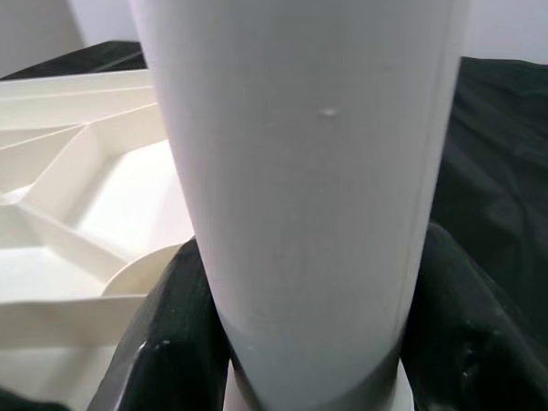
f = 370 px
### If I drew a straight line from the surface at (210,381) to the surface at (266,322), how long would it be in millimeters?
15

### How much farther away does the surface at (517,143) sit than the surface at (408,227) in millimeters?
351

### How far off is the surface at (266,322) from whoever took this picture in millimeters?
57

